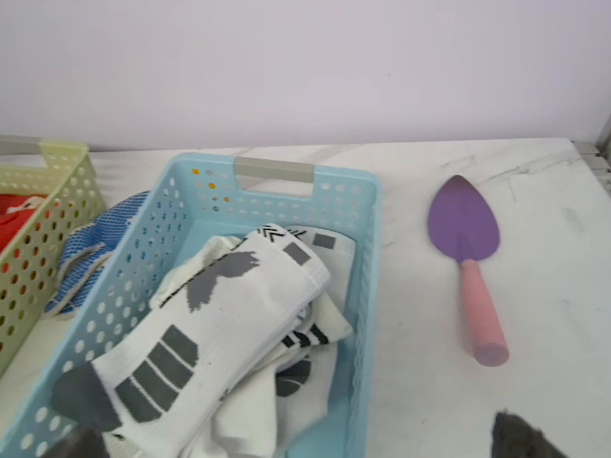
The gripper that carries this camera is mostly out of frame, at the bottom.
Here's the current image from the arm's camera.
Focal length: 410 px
- How far is the purple trowel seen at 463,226 from my fingertips, in cm? Just the number.
= 38.0
- How far should the end effector advance along its axis to be level with the white sock seen at 195,346, in cm? Just the number.
= 14.8
- Should the jaws be shifted right to match up with the white sock seen at 195,346? Reply YES or NO.
= NO
